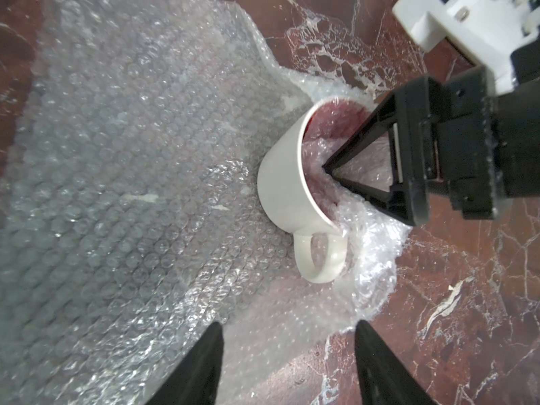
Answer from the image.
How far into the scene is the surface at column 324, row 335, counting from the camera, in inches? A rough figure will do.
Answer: About 8 in
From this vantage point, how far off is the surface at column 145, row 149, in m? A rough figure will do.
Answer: About 0.18 m
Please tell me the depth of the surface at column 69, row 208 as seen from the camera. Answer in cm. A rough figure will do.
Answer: About 16 cm
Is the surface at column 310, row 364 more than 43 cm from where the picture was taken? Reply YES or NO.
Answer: NO
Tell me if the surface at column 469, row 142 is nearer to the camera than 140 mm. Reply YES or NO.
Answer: YES
